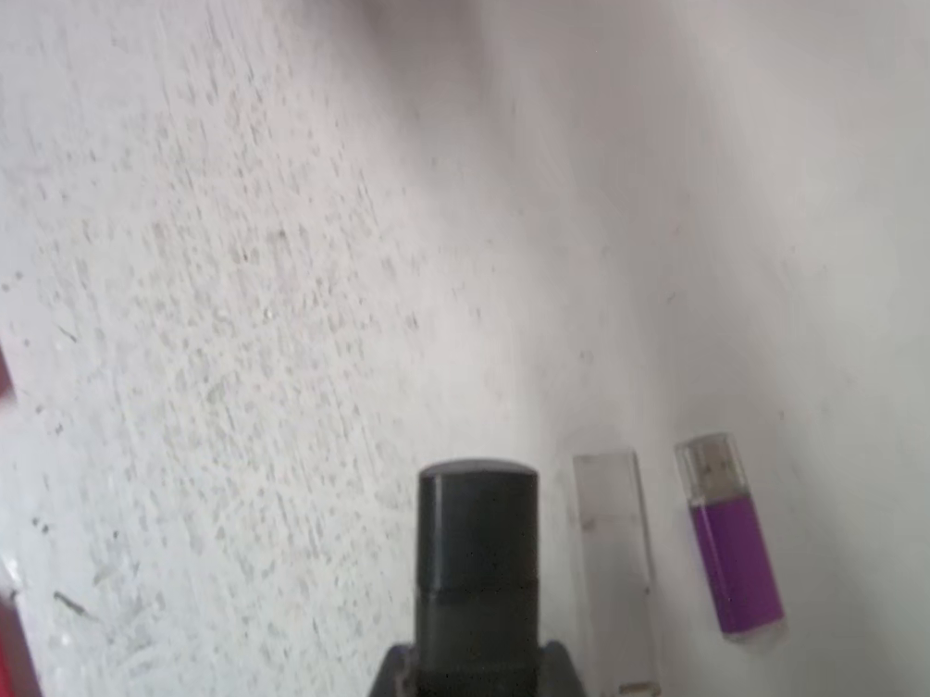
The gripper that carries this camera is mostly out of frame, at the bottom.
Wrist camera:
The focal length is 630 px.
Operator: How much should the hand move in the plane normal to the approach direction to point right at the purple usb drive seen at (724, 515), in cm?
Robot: right: 6.6; down: 3.1
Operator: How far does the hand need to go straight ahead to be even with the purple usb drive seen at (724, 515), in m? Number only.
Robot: 0.067
